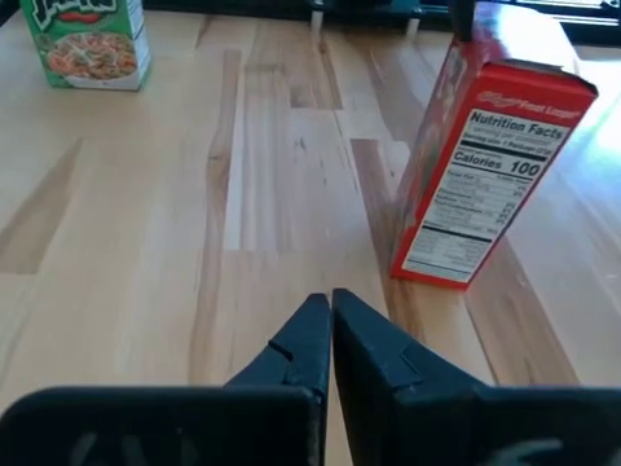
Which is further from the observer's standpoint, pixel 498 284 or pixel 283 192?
pixel 283 192

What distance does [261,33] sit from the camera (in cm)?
43.3

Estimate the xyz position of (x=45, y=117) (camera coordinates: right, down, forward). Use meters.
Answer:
(-0.194, -0.085, 0.298)

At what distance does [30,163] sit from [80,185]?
4.2 centimetres

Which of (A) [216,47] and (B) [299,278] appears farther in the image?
(A) [216,47]

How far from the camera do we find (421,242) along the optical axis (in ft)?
0.700

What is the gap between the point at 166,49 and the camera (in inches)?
15.23

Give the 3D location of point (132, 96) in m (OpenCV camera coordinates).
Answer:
(-0.143, -0.109, 0.329)

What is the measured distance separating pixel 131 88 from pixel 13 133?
0.092 meters

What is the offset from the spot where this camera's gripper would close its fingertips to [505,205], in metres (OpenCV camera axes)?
(0.079, -0.031, 0.077)

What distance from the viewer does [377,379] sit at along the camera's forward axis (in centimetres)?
6.5

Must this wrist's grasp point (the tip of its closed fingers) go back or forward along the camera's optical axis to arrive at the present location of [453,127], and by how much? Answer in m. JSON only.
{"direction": "forward", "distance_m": 0.058}

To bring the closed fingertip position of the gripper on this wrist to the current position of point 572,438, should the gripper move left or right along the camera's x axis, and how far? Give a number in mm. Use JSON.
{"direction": "right", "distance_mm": 17}

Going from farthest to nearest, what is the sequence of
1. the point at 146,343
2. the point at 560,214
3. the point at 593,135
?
1. the point at 593,135
2. the point at 560,214
3. the point at 146,343

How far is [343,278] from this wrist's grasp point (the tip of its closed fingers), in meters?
0.123

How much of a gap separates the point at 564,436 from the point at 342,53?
1.412 ft

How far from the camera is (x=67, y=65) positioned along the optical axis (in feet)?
1.021

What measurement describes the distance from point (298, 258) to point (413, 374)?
0.176 m

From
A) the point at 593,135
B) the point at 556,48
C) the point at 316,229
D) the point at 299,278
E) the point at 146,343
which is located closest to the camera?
the point at 556,48

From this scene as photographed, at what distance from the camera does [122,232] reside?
0.235m

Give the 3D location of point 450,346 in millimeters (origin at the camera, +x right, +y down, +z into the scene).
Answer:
(69, 56, 211)

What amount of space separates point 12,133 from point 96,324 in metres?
0.176

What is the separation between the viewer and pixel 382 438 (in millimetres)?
64

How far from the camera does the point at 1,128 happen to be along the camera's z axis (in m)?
0.283

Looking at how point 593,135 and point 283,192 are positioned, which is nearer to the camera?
point 283,192

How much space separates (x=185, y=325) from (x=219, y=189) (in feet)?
0.324

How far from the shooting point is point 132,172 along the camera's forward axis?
269mm
